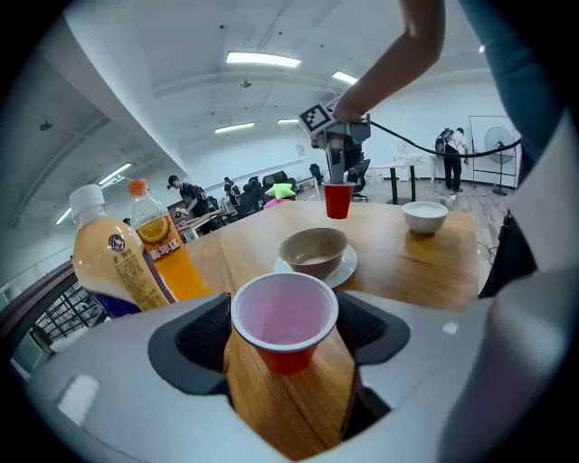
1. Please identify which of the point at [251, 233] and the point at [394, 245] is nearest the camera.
point at [394, 245]
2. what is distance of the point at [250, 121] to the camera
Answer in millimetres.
4235
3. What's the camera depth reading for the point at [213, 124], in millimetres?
3408
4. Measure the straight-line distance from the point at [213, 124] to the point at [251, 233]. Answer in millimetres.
4933
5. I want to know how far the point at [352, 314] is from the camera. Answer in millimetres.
77
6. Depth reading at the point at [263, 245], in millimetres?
406
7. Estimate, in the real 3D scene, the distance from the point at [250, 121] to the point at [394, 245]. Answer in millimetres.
5931
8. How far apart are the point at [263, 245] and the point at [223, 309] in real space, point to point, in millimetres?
323
